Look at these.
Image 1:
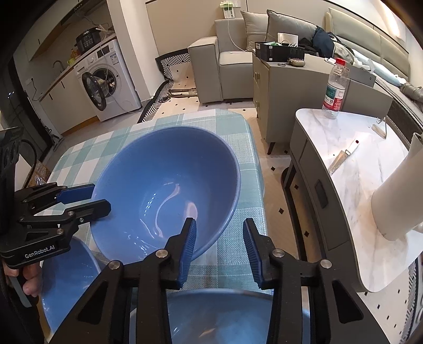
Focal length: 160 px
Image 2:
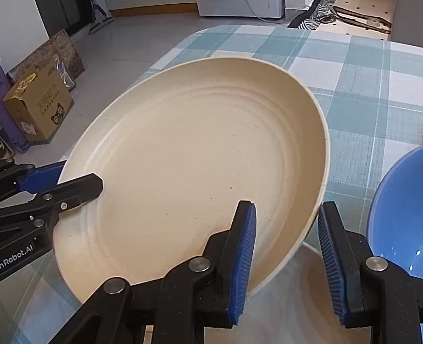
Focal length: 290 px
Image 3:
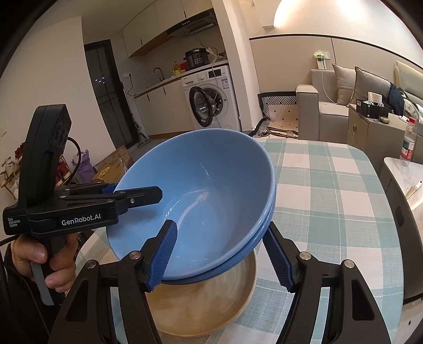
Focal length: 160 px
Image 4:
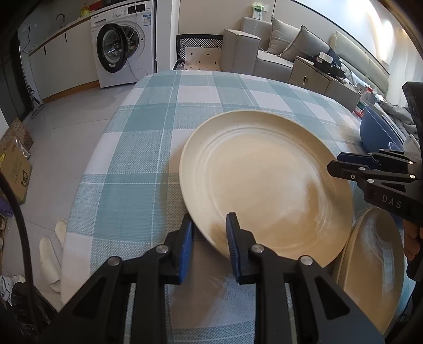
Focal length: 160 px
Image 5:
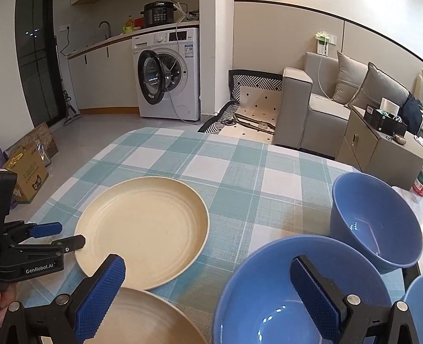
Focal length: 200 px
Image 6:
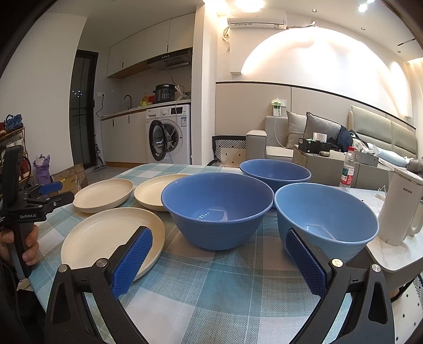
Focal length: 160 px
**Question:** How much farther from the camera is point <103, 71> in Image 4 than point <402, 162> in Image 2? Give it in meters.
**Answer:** 0.894 m

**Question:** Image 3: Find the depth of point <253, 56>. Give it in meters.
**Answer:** Approximately 1.524 m

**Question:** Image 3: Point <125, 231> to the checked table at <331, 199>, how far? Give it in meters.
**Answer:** Approximately 0.350 m

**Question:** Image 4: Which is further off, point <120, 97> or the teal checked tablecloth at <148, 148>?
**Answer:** Point <120, 97>

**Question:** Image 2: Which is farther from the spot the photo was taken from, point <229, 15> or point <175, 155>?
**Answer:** Point <229, 15>

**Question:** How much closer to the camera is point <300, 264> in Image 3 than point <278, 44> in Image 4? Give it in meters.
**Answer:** 1.078 m

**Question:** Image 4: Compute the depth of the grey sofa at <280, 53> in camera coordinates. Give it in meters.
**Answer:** Approximately 1.204 m

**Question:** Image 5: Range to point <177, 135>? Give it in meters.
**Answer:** Approximately 0.516 m

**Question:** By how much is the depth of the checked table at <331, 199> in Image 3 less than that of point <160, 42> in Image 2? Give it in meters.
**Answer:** 1.434 m

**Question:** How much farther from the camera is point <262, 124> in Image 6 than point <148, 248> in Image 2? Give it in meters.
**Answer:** 1.835 m

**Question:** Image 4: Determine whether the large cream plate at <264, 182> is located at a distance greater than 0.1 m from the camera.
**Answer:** Yep

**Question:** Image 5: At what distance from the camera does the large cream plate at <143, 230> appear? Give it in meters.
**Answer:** Approximately 0.262 m

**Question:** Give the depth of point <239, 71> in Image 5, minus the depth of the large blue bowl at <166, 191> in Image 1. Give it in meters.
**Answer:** 1.606 m

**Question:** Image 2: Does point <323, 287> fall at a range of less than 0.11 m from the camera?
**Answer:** Nope

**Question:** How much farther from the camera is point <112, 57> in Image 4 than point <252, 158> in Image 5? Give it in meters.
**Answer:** 0.501 m

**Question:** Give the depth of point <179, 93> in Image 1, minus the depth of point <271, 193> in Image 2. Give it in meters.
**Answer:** 1.272 m

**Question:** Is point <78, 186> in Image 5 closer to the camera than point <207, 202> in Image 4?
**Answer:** Nope

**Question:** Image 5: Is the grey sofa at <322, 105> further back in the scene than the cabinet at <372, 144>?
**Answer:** Yep

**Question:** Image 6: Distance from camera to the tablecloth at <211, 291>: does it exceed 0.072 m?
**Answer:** Yep

